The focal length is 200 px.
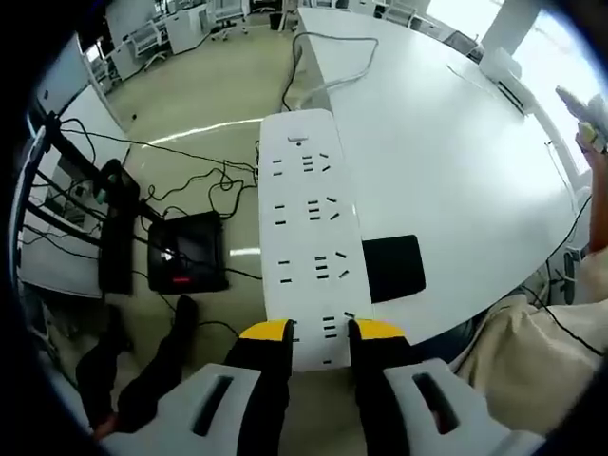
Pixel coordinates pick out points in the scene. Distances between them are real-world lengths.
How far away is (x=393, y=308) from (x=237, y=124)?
1329 mm

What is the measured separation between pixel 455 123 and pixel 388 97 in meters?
0.131

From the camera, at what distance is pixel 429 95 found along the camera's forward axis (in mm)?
261

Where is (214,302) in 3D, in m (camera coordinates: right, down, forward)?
(-0.476, 0.346, 0.787)

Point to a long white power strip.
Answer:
(309,228)

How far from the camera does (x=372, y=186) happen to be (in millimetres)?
175

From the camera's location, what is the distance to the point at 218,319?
0.766 m

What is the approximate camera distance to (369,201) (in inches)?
6.67

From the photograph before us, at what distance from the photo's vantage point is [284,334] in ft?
0.282

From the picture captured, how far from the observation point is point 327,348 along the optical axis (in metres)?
0.117

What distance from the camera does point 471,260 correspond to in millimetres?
165

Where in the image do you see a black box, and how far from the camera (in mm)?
(185, 252), 768 mm

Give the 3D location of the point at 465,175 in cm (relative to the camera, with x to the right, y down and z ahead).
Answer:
(19.3, -6.8, 20.3)

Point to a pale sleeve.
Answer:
(532,351)

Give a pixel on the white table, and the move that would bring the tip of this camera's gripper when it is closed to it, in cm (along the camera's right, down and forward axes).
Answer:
(456, 142), offset (20.7, -17.5, 9.9)

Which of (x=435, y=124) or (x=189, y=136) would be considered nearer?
(x=435, y=124)

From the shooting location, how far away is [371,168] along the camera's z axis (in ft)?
0.597

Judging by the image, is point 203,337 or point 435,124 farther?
point 203,337

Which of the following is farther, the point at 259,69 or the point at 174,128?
the point at 259,69

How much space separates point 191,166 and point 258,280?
2.532 feet

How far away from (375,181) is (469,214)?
0.126m
